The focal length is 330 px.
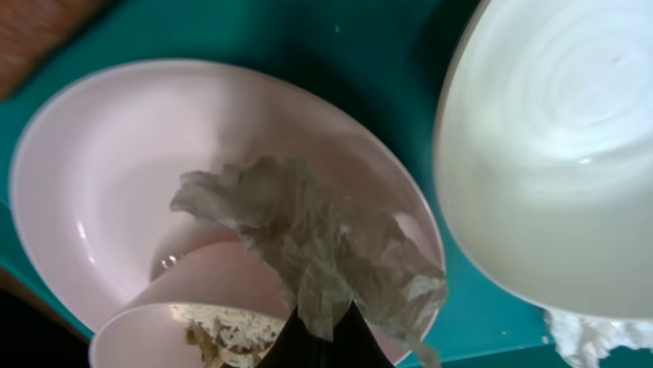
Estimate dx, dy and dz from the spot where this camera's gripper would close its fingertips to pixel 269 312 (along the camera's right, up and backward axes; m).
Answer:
(-0.018, -0.009, -0.016)

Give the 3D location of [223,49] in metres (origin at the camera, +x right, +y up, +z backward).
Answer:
(-0.036, 0.047, -0.115)

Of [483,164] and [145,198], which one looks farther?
[145,198]

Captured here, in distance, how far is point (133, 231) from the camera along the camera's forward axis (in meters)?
0.159

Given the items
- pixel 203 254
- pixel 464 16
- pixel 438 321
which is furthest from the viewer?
pixel 438 321

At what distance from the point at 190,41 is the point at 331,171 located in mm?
67

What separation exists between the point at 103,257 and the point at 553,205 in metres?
0.204

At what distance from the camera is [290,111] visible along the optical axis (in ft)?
0.385

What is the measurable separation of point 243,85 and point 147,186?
0.219 ft

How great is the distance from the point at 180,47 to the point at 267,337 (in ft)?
0.416

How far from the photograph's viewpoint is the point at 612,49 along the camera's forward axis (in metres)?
0.099

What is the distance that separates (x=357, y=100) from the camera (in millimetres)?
119

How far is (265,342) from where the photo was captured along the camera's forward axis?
0.154 meters

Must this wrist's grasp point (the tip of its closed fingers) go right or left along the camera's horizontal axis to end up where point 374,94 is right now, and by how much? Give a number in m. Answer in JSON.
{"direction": "right", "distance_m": 0.018}

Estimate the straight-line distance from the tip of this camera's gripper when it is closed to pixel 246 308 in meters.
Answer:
0.032

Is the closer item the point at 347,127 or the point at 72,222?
the point at 347,127

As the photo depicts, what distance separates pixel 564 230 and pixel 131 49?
16.8 cm

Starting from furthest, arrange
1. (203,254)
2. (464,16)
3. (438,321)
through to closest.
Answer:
(438,321) → (203,254) → (464,16)

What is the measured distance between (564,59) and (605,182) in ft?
0.159

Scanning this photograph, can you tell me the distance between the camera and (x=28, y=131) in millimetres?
117

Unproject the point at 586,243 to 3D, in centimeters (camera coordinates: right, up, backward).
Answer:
(9.0, -2.0, -11.4)

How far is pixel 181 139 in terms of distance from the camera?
5.08 inches

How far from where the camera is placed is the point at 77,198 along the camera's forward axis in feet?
0.474

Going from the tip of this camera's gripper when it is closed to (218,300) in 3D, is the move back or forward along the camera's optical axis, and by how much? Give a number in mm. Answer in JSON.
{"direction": "forward", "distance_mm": 18}

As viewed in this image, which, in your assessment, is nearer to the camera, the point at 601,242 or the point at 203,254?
the point at 601,242

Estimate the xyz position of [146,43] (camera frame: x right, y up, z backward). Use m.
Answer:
(-0.064, 0.050, -0.117)

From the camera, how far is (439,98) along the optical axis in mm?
116
